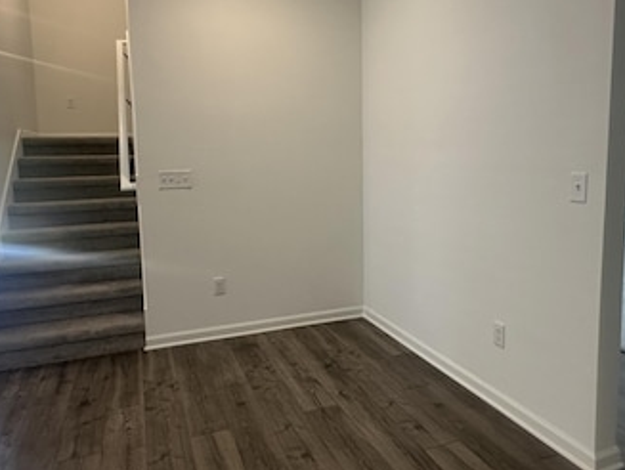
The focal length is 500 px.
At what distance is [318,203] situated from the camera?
374cm

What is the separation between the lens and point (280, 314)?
12.4 ft

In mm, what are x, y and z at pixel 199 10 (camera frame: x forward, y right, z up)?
(3219, -738, 1498)

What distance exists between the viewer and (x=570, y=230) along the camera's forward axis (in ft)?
6.69

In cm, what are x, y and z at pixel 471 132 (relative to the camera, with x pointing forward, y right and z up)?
(260, 86, 56)

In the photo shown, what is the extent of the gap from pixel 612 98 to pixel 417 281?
173cm

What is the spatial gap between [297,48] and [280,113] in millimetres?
478

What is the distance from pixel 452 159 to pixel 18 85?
3857 mm

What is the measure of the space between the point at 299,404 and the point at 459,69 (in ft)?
6.55

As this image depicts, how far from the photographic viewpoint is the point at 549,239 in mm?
2158

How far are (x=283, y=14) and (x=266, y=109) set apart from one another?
0.68 m

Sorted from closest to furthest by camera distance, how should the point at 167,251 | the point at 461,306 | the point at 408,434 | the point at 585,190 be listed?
the point at 585,190 < the point at 408,434 < the point at 461,306 < the point at 167,251

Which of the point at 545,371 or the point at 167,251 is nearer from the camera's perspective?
the point at 545,371

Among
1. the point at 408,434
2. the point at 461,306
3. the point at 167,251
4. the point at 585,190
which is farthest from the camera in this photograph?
the point at 167,251

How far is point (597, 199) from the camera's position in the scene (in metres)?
1.89

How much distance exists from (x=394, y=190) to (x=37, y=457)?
249 centimetres

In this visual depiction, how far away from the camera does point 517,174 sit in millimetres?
2299

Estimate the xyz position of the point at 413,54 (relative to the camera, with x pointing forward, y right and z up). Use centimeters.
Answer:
(303, 64, 115)

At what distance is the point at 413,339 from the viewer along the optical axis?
3337 millimetres

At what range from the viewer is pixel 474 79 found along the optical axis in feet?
8.25

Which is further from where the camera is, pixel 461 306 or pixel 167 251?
pixel 167 251

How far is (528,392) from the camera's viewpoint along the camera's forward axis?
237 centimetres

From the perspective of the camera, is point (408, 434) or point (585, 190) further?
point (408, 434)
